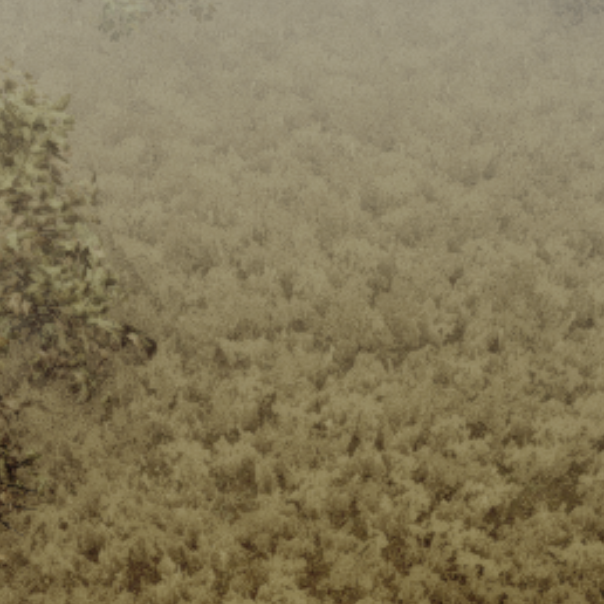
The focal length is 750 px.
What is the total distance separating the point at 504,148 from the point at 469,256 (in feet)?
11.5

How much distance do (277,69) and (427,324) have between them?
706 cm

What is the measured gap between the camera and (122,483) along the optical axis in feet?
23.5

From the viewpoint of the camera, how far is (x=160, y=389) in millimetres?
8683

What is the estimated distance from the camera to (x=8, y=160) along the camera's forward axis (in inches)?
291

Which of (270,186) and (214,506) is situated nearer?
(214,506)

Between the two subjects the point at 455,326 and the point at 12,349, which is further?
the point at 455,326

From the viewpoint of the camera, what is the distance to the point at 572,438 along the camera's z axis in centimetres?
835

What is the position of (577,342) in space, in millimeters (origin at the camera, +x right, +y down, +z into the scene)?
(3569, 559, 9624)

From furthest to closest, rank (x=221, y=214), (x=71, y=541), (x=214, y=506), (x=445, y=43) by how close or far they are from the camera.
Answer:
1. (x=445, y=43)
2. (x=221, y=214)
3. (x=214, y=506)
4. (x=71, y=541)

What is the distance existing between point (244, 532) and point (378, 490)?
4.74 feet

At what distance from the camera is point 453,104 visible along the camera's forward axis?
15.1m

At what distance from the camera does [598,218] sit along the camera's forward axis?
1196 cm

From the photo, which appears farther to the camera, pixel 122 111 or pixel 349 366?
pixel 122 111

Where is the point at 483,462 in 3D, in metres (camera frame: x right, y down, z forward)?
(2.05, 1.81, 8.15)

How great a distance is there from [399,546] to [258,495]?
1.52 meters

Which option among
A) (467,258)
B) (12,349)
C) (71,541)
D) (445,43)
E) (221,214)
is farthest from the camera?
(445,43)

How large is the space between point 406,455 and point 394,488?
77 centimetres

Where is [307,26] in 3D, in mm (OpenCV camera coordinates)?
(207, -5668, 18134)

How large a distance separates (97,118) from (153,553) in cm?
843

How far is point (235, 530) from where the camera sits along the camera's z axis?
23.1 ft

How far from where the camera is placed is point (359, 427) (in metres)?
8.35

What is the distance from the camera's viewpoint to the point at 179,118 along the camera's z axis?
13.5m
